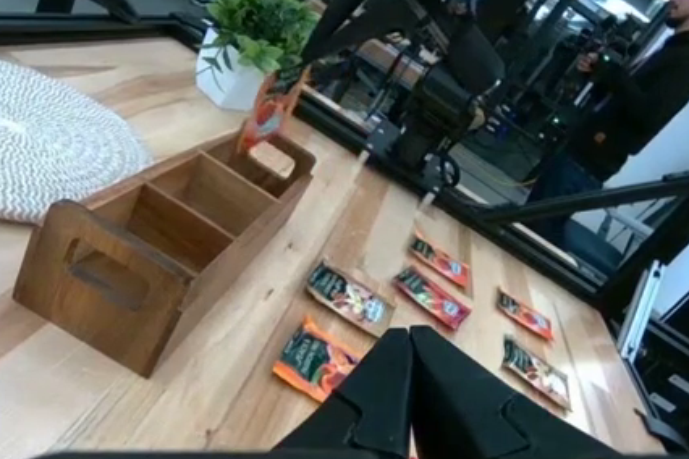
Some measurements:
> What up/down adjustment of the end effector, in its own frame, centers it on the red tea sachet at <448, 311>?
The TCP, moving up or down in the gripper's frame to center on the red tea sachet at <448, 311>, needs to go 161 mm down.
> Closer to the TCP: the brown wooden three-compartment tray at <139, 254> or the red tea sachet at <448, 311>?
Go with the brown wooden three-compartment tray.
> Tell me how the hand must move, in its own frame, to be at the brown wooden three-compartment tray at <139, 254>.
Move the gripper 113 mm left, 23 mm down and 129 mm forward.
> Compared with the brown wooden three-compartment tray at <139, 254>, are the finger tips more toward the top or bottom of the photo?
The finger tips are closer to the bottom edge than the brown wooden three-compartment tray at <139, 254>.
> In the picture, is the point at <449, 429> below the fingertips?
Yes.
